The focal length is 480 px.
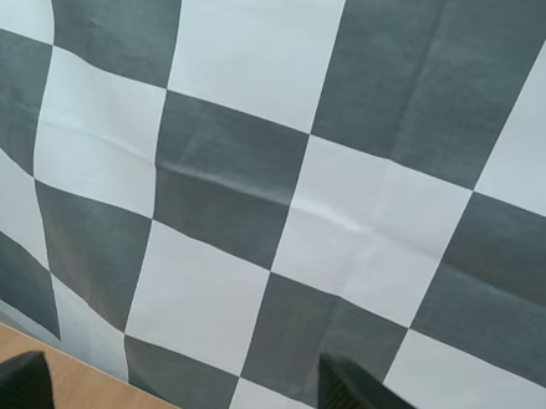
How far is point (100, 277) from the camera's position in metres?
0.607

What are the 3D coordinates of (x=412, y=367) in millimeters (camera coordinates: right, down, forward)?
(143, 169, 495)

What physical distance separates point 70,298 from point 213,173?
1.049ft

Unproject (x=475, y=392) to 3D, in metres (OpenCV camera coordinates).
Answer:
(0.200, 0.186, 0.474)

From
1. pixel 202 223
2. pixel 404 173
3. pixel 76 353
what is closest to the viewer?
pixel 404 173

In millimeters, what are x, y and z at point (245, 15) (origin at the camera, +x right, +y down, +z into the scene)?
(-25, -169, 443)

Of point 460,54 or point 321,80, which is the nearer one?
point 460,54

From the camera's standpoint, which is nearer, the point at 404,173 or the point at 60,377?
the point at 404,173

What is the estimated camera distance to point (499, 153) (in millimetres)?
403

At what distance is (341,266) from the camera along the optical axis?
49.2 centimetres

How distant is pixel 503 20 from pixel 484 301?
0.235 metres

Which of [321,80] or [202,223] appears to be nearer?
[321,80]

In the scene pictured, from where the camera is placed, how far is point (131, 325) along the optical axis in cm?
61.1

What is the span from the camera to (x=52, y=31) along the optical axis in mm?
520

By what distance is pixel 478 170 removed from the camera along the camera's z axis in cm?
41.3

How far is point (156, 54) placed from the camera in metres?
0.485

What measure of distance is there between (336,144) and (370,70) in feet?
0.231

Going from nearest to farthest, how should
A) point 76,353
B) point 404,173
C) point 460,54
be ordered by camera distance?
point 460,54
point 404,173
point 76,353

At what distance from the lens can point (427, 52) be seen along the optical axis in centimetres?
40.2

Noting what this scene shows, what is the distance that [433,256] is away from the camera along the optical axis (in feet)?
1.481

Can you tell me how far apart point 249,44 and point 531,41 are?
0.226 metres

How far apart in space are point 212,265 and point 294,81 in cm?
22.4

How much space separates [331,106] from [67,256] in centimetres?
40.5
